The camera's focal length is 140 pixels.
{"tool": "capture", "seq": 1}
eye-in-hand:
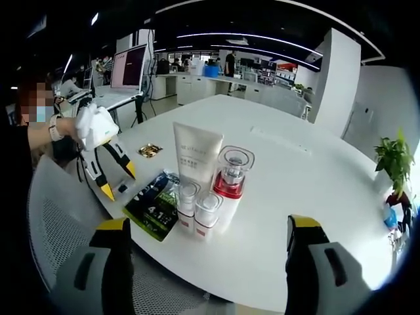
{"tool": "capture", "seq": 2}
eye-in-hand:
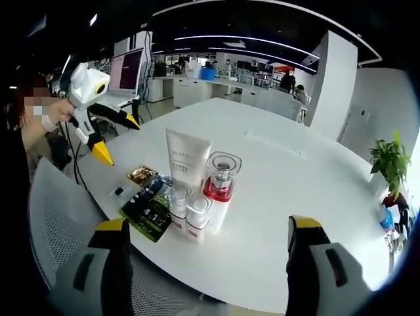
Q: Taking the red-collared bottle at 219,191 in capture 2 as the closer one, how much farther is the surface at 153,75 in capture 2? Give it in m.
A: 2.743 metres behind.
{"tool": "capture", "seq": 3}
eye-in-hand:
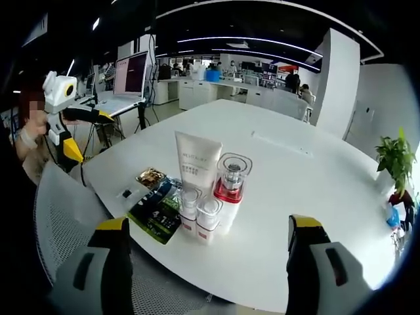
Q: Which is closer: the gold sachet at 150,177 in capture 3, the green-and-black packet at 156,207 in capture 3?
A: The green-and-black packet is the nearer one.
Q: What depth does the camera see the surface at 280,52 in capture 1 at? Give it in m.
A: 3.614 metres from the camera.
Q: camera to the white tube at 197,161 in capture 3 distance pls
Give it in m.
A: It's roughly 0.166 metres from the lens.
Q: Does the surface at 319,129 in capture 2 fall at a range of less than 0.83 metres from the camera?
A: no
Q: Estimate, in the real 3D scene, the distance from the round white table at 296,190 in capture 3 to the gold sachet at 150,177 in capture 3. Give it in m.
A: Best guess: 0.406 metres.
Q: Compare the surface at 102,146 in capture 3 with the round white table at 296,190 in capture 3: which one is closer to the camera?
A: The round white table at 296,190 in capture 3.
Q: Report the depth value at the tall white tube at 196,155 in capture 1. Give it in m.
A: Maybe 0.158 metres.
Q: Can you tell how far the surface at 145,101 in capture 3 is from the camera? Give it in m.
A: 0.552 metres.
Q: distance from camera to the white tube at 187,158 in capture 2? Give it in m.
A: Maybe 0.165 metres.
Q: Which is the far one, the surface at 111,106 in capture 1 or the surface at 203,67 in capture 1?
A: The farther one is the surface at 203,67 in capture 1.
